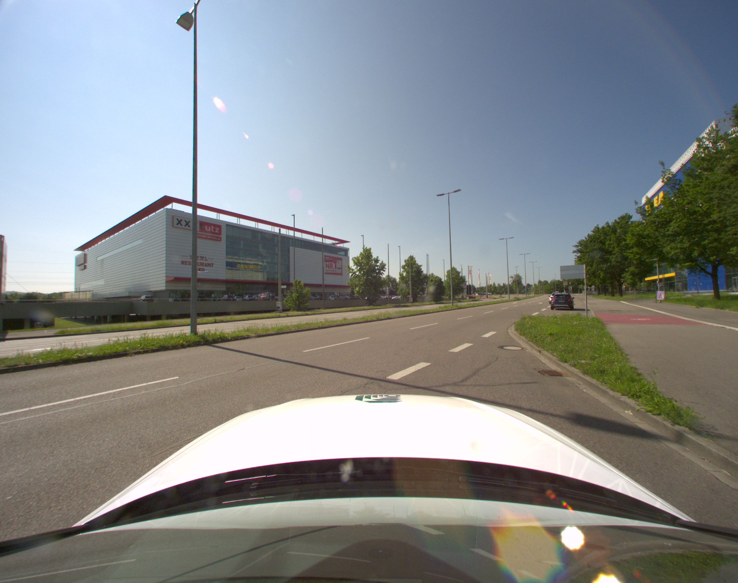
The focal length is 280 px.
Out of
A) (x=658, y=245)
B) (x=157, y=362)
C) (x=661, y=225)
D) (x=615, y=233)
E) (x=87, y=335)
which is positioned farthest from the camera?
(x=615, y=233)

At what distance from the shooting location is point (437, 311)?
23541 millimetres

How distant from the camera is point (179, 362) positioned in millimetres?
6714

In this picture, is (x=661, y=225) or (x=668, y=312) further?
(x=661, y=225)

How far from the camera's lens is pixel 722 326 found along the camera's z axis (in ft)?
32.6

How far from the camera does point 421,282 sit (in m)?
59.1

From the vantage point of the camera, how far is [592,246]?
52468 mm

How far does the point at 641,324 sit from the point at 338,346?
43.8 feet

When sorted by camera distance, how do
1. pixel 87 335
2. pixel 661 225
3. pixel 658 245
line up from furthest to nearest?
1. pixel 658 245
2. pixel 661 225
3. pixel 87 335

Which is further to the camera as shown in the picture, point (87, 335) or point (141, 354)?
point (87, 335)

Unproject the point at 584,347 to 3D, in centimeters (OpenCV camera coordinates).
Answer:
(529, 142, 694)

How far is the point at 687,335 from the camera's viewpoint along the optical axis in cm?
842

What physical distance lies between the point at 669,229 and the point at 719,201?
1219cm

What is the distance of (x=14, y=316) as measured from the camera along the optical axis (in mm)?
23240

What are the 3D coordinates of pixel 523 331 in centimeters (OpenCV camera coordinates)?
(560, 153, 1035)

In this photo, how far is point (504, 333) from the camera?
35.0ft

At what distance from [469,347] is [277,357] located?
5.38m

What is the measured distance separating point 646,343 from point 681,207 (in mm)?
24758

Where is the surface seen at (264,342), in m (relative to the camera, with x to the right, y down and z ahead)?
(-3.79, 1.80, 9.58)

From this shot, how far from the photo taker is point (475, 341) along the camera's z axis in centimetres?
901

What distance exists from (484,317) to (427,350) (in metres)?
12.6

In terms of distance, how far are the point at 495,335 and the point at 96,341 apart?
17410 mm

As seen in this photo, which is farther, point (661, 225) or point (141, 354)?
point (661, 225)
